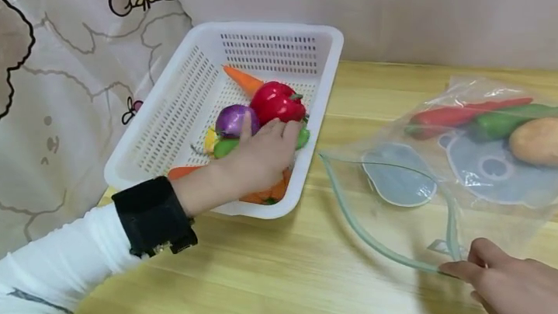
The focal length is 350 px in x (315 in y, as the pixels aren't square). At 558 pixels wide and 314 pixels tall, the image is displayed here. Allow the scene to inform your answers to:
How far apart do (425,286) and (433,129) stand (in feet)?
0.741

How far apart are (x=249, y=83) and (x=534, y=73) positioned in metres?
0.460

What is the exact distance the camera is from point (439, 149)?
1.660ft

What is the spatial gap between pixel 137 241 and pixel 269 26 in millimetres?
428

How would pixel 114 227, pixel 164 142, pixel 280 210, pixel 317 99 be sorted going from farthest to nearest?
1. pixel 164 142
2. pixel 317 99
3. pixel 280 210
4. pixel 114 227

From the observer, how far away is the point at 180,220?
12.77 inches

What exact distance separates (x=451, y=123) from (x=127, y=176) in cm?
45.4

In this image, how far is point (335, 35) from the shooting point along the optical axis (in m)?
0.534

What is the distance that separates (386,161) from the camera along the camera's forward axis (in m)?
0.490

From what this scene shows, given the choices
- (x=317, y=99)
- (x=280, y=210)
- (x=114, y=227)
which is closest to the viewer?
(x=114, y=227)

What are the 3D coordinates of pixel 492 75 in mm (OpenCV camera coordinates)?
(337, -143, 548)

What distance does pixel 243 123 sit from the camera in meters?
0.445

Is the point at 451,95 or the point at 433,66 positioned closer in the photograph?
the point at 451,95

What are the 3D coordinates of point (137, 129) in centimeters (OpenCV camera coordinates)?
(-20.4, -4.5, 51.0)

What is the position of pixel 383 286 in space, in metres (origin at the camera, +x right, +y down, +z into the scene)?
(0.126, 0.171, 0.437)

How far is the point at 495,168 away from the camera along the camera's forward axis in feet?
1.583

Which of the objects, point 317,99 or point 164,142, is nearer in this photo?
point 317,99

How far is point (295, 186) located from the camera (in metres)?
0.417

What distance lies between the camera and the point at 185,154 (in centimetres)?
58.6

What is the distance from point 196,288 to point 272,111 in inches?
10.86

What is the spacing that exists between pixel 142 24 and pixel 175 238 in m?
0.440

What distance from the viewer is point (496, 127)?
1.558ft

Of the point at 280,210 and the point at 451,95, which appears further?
the point at 451,95
